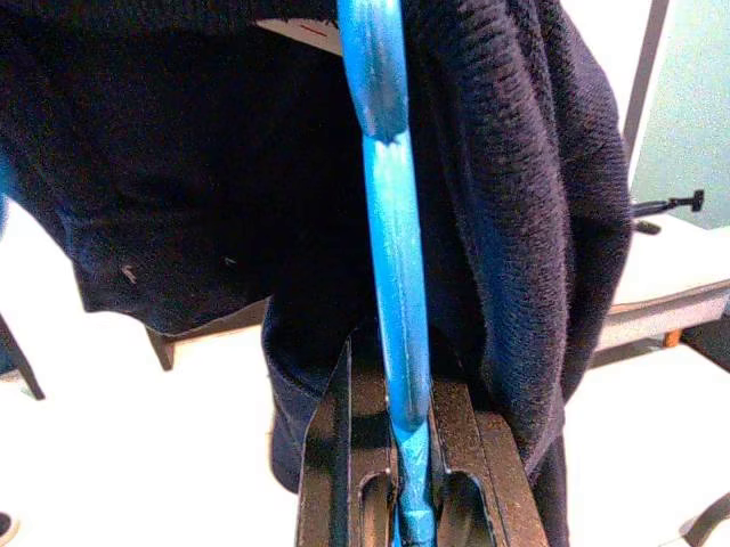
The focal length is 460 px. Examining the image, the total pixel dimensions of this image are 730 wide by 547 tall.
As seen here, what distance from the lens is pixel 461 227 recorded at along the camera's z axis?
78 millimetres

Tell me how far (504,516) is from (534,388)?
0.077ft

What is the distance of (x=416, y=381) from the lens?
0.213ft

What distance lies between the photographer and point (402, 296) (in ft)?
0.196

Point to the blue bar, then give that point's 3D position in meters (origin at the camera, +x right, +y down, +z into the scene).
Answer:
(396, 284), at (0.004, 0.002, 0.059)

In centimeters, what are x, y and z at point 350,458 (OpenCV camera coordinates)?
(-0.2, 2.6, 6.3)

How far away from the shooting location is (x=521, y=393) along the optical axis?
7.8 centimetres

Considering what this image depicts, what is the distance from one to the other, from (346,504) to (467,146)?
0.051m

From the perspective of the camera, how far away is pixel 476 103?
0.062m

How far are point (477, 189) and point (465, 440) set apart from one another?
3.6 centimetres

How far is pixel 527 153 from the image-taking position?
0.062 meters

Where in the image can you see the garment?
(171, 172)

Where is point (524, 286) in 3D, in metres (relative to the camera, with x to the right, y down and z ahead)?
(0.024, 0.003, 0.071)

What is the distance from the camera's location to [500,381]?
79 mm

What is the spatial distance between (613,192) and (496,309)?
3.9 cm

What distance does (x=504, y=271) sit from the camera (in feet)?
0.234
